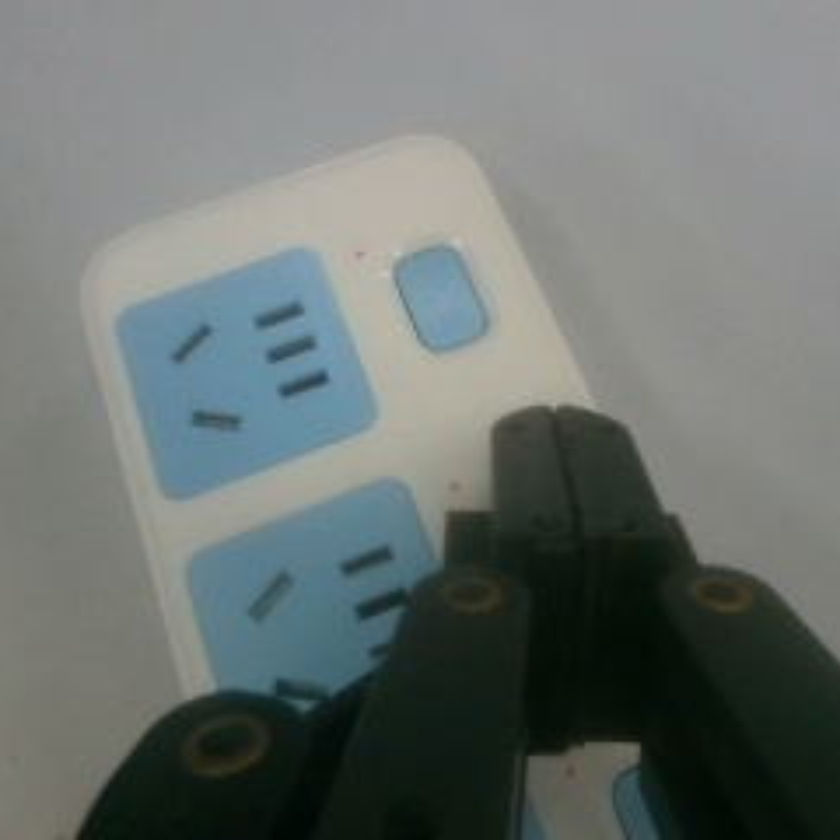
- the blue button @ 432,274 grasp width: 1.0 centimeters
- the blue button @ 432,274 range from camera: 12.5 centimeters
